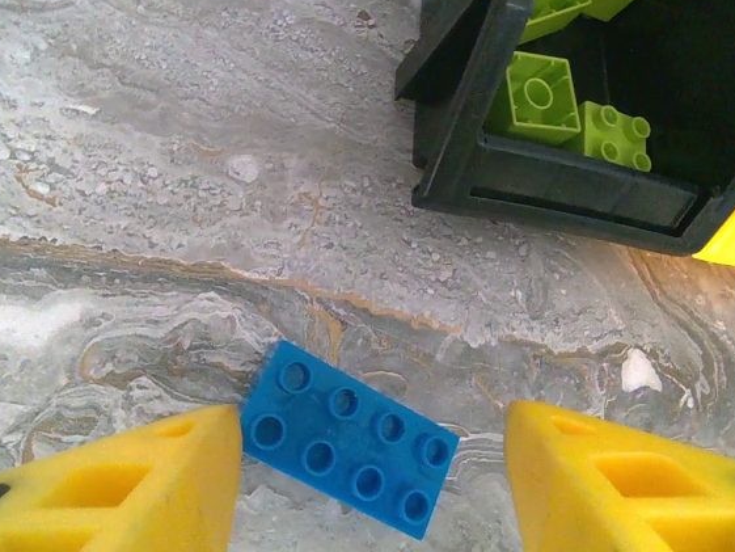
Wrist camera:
**Could you tell me the width of the blue lego at (313,421) in centimetres? Tell me briefly.**
3.1 cm

**Straight-line distance, the blue lego at (313,421) to the lime green brick at (535,106) in centimetres? Tell me briefly.**
Roughly 14.0 cm.

